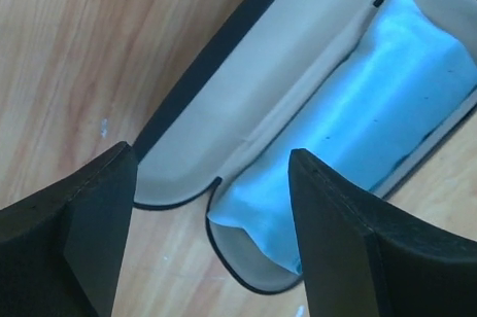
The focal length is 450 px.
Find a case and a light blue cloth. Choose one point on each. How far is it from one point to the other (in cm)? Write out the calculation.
Case: at (288, 34), depth ≈ 21.1 cm
Light blue cloth: at (407, 77), depth ≈ 19.4 cm
Offset across the image ≈ 5.3 cm
Depth offset = 21.1 − 19.4 = 1.7 cm
Straight-line distance = √(offset across the image² + depth offset²) = √(5.3² + 1.7²) = 5.6 cm
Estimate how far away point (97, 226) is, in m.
0.105
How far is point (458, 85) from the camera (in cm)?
17.9
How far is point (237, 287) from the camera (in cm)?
24.7
